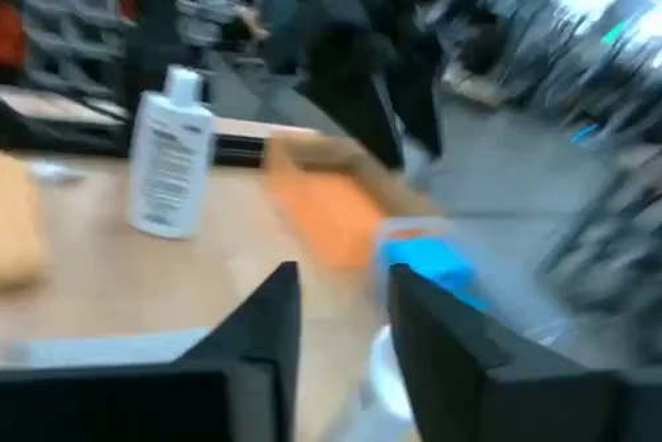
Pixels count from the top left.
how much do we translate the arm in the plane normal to the approach direction to target the white cap
A: 13.1 centimetres to the right; 2.4 centimetres down
B: 13.1 centimetres to the left; 2.4 centimetres down
C: 13.1 centimetres to the right; 2.4 centimetres up
D: 13.1 centimetres to the left; 2.4 centimetres up
Answer:
D
Tool tip moves 20 centimetres along its heading. Still short of the white cap afterwards?
A: Yes
B: No
Answer:
A
How far left or right of the fingertips is the white bottle?
A: 14.3 centimetres to the left
B: 14.3 centimetres to the right
Answer:
A
tcp to the white bottle along the approach axis, how far
A: 12.2 centimetres
B: 19.5 centimetres
C: 31.1 centimetres
D: 49.8 centimetres
Answer:
C
